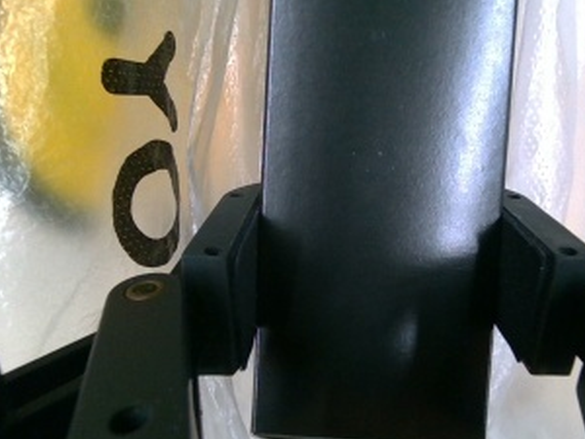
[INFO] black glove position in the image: not in this picture
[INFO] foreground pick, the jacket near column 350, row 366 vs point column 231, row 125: can't see any jacket
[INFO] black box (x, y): column 381, row 217
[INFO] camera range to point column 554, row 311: 7 centimetres
